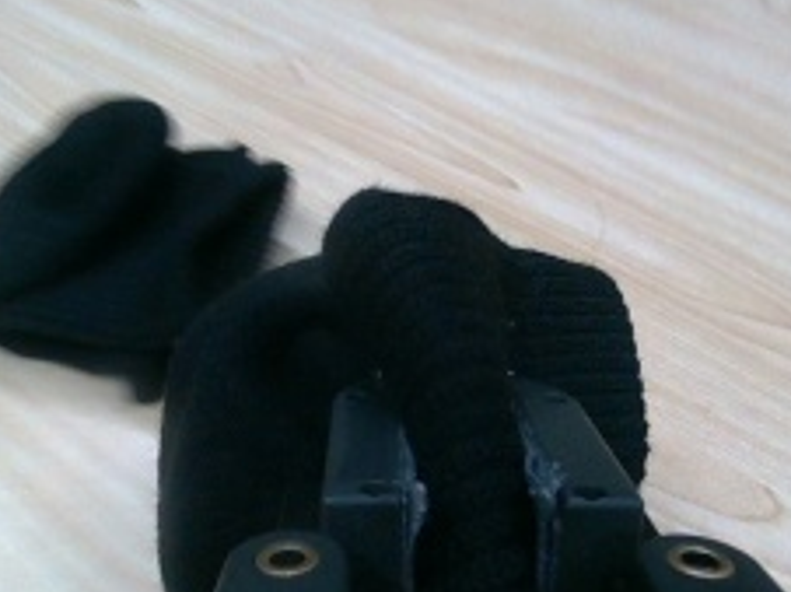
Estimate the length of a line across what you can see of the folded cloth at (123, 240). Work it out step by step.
Physical size: about 6.8 cm
Endpoints: (65, 364), (170, 142)
Size in the image = sqrt((170 - 65)^2 + (364 - 142)^2) = 246 px
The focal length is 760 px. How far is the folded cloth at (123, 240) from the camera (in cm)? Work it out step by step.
Depth = focal length * physical size / size in the image = 760 * 6.8 / 246 = 21.0 cm
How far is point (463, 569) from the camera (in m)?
0.08
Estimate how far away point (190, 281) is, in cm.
19.4
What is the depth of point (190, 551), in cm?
9.1
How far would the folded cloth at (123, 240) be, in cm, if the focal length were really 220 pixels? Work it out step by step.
Depth = focal length * physical size / size in the image = 220 * 6.8 / 246 = 6.1 cm
